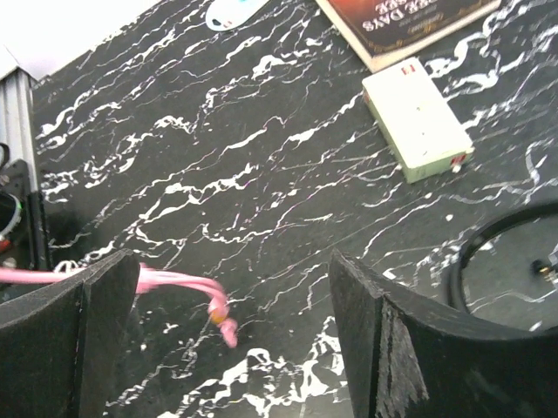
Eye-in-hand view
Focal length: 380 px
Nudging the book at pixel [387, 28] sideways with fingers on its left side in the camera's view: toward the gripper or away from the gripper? Away from the gripper
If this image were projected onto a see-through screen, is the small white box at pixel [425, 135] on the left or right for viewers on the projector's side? Right
